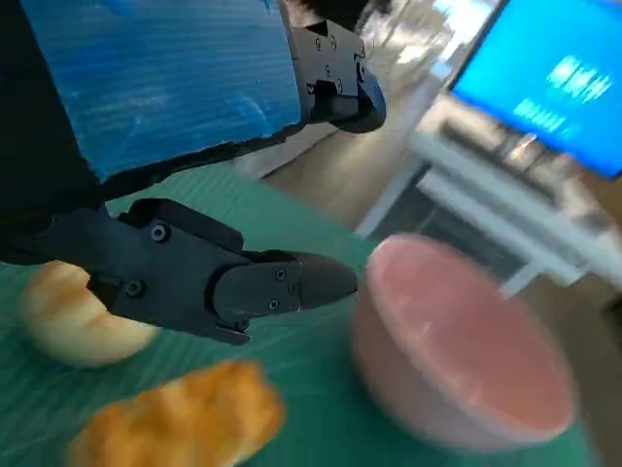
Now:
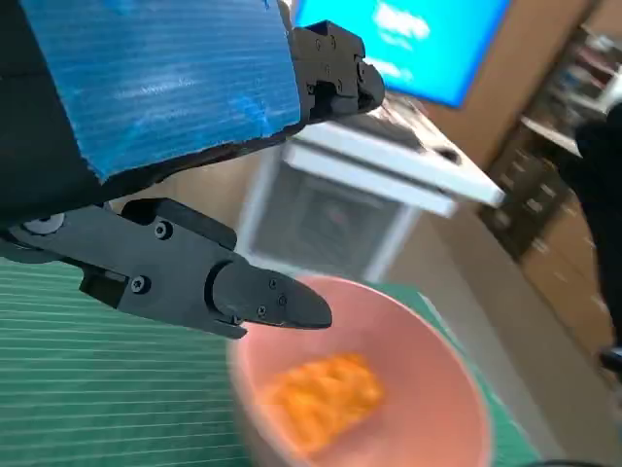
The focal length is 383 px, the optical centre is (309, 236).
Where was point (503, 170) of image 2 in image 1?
out of view
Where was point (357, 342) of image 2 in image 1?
[459, 320]
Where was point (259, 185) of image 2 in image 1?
[385, 204]
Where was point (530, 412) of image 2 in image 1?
out of view
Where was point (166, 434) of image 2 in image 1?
[291, 320]
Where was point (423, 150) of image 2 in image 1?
[561, 208]
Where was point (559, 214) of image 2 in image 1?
out of view
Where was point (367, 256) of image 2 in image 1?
hidden
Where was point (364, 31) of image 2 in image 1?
[532, 83]
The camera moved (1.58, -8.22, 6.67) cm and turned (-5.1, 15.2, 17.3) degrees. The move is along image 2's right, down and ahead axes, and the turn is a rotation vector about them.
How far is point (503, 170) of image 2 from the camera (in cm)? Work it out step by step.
In image 1: out of view, so can't triangulate
Depth ≈ 319.1 cm
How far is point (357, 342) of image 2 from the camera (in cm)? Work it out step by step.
In image 1: (459, 320)
Lens distortion: small
Corrected for the turn = (459, 320) rotated by (5.1, -15.2, -17.3) degrees = (362, 251)
Shift in y = 251 - 342 = -91 px
Pixels from centre = 251 - 236 = 15 px
Depth = (focal length * move down - pixels from centre * move ahead) / shift = (383 * (-8.22) - 15 * 6.67) / (-91) = (-3148.26 - 100.05) / (-91) = -3248.31 / (-91) = 35.7 cm
